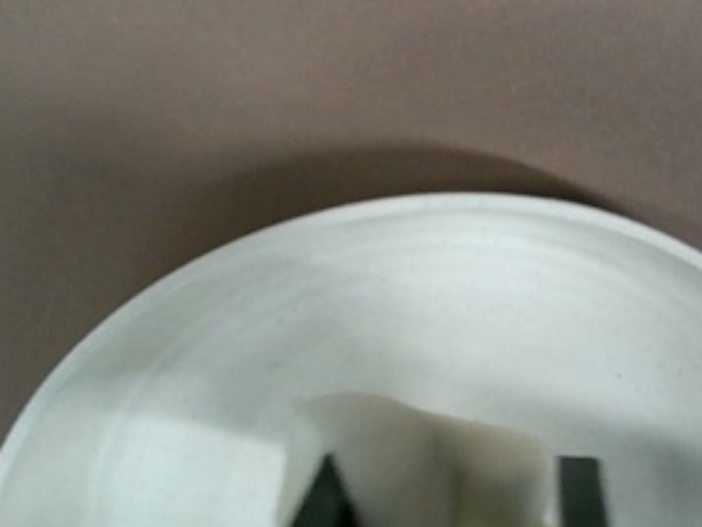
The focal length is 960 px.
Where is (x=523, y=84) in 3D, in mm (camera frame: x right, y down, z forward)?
(35, -37, 192)

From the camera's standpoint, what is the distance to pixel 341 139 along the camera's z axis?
0.650 feet

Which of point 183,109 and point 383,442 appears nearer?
point 383,442

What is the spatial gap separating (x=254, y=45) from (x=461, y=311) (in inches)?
2.72

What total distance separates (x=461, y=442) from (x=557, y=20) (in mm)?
88

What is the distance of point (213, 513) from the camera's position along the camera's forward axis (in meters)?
0.22

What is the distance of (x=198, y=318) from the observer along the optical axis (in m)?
0.20

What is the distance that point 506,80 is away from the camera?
0.628ft

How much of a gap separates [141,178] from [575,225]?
8.9 cm

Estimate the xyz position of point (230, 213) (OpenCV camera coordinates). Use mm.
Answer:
(-24, -11, 206)

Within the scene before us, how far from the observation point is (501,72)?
0.626 feet

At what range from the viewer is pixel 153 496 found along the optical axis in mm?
213

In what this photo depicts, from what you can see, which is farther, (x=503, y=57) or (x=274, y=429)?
(x=274, y=429)

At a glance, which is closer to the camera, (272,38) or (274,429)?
(272,38)

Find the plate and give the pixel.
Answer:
(461, 326)

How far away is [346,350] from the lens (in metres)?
0.21

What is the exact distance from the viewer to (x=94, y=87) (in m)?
0.20
